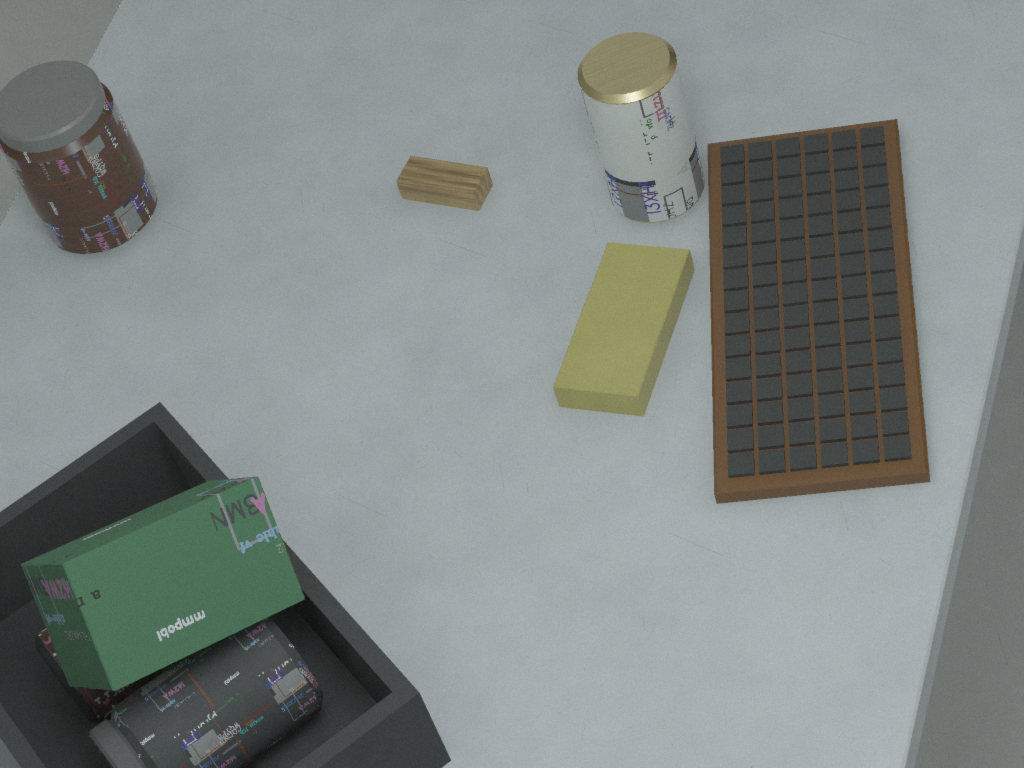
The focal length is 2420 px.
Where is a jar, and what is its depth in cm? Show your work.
Location: (75, 157)
Edge pixels: (29, 68), (118, 245)
Apparent span = sqrt((118 - 29)**2 + (245 - 68)**2) = 198 px
True span ~ 13.9 cm
Distance from the camera = focal length * true span / apparent span = 2420 * 13.9 / 198 = 169.9 cm
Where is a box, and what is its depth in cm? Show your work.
Location: (163, 583)
Edge pixels: (49, 635), (279, 533)
Apparent span = sqrt((279 - 49)**2 + (635 - 533)**2) = 252 px
True span ~ 14.3 cm
Distance from the camera = focal length * true span / apparent span = 2420 * 14.3 / 252 = 137.3 cm
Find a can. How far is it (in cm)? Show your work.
Location: (642, 126)
Edge pixels: (618, 34), (665, 220)
Apparent span = sqrt((665 - 618)**2 + (220 - 34)**2) = 192 px
True span ~ 13.2 cm
Distance from the camera = focal length * true span / apparent span = 2420 * 13.2 / 192 = 166.4 cm
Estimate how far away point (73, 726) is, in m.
1.482
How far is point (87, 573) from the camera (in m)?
1.334
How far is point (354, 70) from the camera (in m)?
1.813
